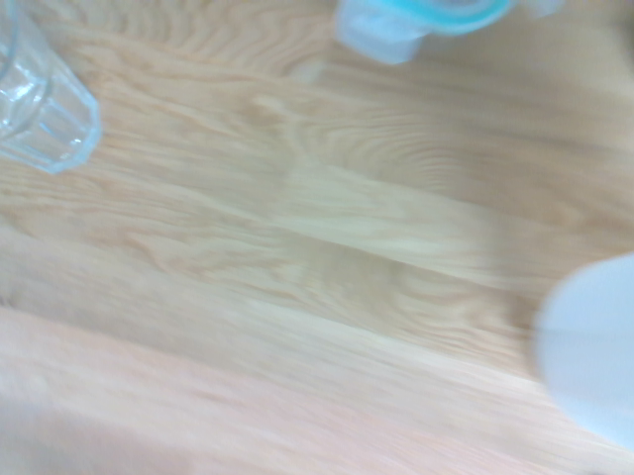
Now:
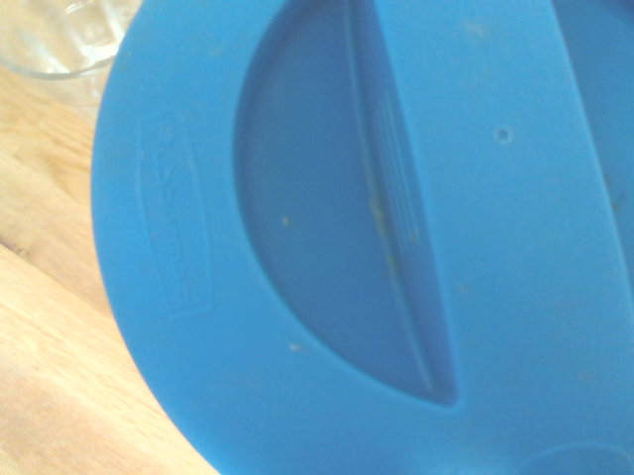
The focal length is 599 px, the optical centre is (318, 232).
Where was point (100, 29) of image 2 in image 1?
[21, 74]
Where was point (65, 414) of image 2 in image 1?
[104, 434]
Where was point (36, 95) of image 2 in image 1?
out of view
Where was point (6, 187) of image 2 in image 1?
out of view
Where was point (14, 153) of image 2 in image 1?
out of view
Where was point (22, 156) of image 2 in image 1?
out of view
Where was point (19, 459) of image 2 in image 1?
out of view
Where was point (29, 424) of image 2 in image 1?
[74, 453]
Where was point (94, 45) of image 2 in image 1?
[21, 90]
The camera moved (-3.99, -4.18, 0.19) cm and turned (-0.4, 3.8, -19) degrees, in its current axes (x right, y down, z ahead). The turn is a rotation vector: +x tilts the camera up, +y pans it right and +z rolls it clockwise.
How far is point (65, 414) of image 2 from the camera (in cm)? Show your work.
Same point in image 1: (104, 434)
Lens distortion: small
Corrected for the turn = (104, 434) rotated by (0.4, -3.8, 19) degrees = (4, 346)
Disparity in y = 346 - 414 = -68 px
Pixels from centre = 346 - 232 = 114 px
Depth = (focal length × move down - pixels from centre × move ahead) / disparity = (599 × (-4.18) - 114 × 0.19) / (-68) = (-2503.82 - 21.66) / (-68) = -2525.48 / (-68) = 37.1 cm
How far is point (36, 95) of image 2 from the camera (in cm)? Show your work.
Same point in image 1: out of view, so can't triangulate
Estimated depth ≈ 39.9 cm
